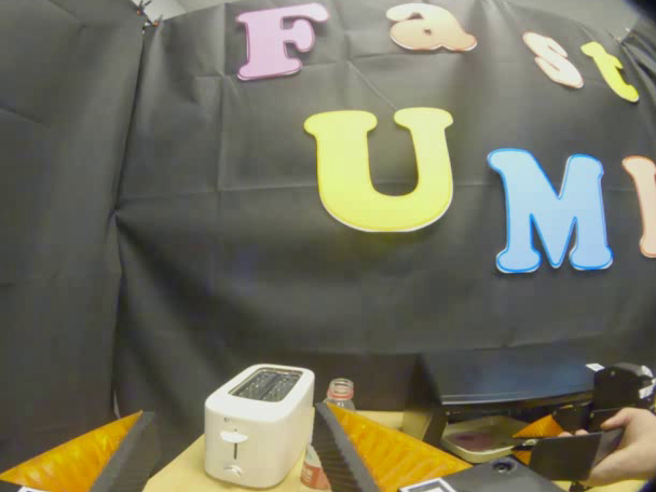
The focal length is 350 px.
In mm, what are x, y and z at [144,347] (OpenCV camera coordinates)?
(-489, 322, 807)

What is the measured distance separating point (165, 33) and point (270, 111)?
0.601m

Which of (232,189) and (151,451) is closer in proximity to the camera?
(151,451)

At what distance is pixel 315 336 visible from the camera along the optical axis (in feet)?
2.551

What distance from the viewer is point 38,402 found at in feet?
1.544

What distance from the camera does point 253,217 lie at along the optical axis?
2.656 feet

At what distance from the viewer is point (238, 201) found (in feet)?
2.682

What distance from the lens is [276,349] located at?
0.784 meters

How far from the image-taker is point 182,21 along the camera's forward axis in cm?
91.7

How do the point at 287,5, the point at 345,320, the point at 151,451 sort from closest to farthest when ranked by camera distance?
the point at 151,451 → the point at 345,320 → the point at 287,5

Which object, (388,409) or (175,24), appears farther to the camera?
(175,24)

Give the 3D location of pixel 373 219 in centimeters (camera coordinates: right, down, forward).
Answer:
(10.6, -6.7, 77.8)

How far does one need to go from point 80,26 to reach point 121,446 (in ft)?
3.651

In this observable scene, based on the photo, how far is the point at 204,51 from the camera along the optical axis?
2.940 feet

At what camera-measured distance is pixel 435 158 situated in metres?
0.778

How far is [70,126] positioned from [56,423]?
82.5 centimetres

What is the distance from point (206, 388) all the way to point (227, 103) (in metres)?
0.904

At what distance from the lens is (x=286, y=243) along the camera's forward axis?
2.617ft

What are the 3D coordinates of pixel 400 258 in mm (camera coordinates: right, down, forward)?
(167, 30, 775)

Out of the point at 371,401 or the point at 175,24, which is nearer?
the point at 371,401

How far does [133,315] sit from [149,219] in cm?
30.6

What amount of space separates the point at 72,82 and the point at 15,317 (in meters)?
0.673

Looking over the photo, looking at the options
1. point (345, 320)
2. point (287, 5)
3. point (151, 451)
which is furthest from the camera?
point (287, 5)
